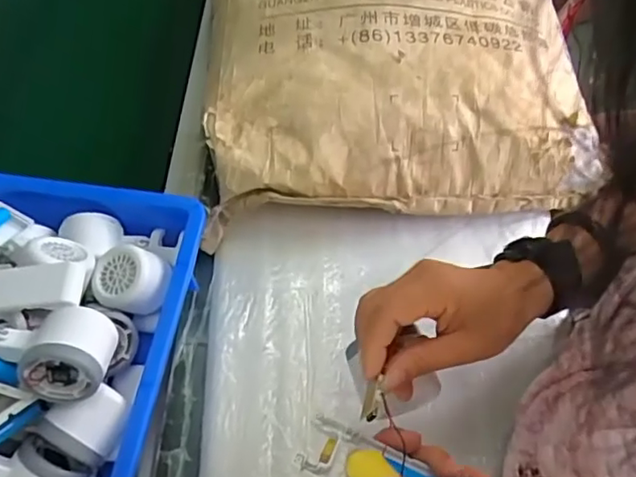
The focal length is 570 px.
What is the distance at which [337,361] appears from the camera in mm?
566

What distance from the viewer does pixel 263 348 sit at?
1.881 ft

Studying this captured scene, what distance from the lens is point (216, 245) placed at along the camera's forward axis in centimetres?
61.6

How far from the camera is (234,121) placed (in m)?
0.598

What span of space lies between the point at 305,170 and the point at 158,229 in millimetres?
161

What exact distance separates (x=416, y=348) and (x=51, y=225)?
1.343ft

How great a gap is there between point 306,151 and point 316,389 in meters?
0.235

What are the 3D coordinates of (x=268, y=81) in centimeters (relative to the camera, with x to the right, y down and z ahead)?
(-5.0, -16.6, 59.9)

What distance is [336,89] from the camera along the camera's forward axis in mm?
587

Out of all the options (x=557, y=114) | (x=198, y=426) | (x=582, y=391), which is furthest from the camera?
(x=557, y=114)

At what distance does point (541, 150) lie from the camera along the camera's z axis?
59.0 cm

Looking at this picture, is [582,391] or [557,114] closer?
[582,391]

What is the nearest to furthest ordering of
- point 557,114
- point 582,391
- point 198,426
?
point 582,391, point 198,426, point 557,114

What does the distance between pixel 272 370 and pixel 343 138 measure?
0.241 meters

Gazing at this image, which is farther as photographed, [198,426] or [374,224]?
[374,224]

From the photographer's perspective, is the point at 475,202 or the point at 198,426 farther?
the point at 475,202

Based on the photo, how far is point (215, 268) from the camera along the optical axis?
60.9cm

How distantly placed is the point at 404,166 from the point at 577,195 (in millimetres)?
205

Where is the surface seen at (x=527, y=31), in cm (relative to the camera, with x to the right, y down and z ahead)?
(25.5, -25.2, 66.0)

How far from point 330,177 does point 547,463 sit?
339 mm

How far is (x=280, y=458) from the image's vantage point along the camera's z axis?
0.525 meters

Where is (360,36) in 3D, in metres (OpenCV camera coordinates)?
(0.048, -0.220, 0.606)

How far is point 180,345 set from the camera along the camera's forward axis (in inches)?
22.69
